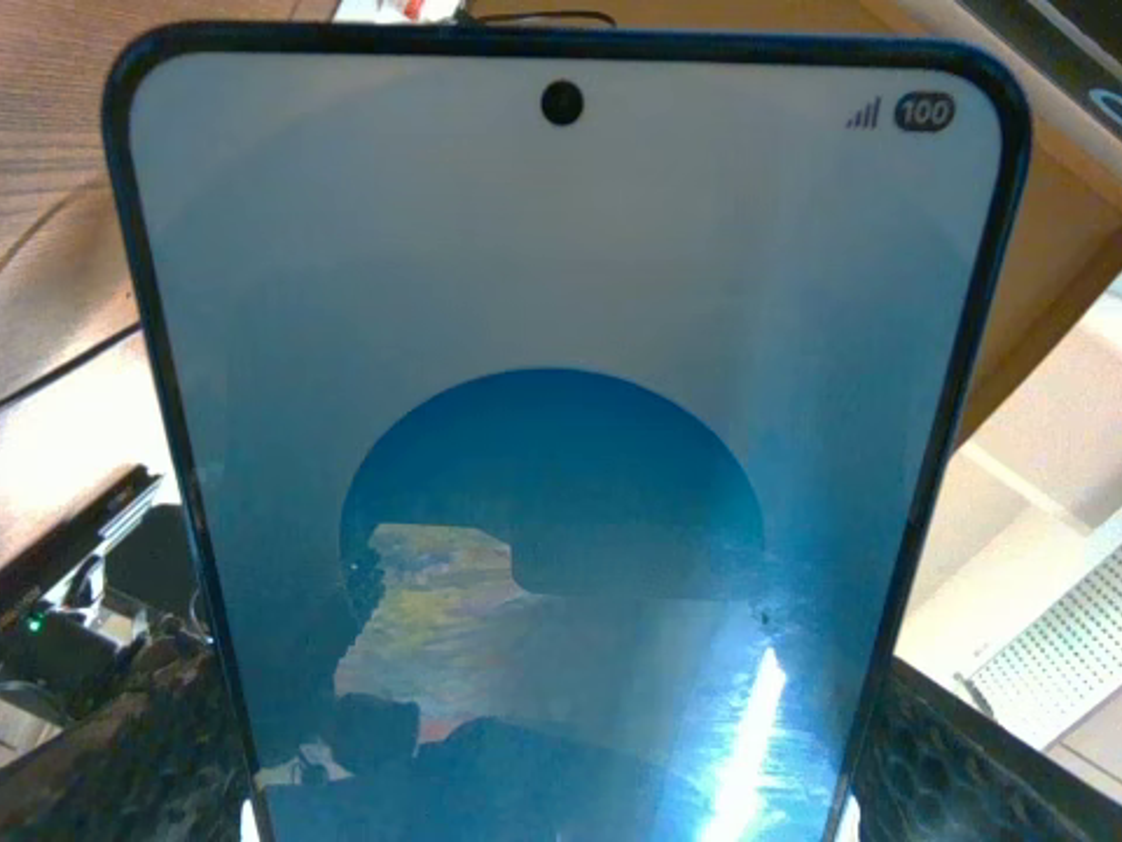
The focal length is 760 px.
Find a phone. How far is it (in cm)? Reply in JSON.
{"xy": [569, 272], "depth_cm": 6.8}
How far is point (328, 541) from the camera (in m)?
0.08
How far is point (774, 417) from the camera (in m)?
0.07
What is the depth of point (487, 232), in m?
0.07
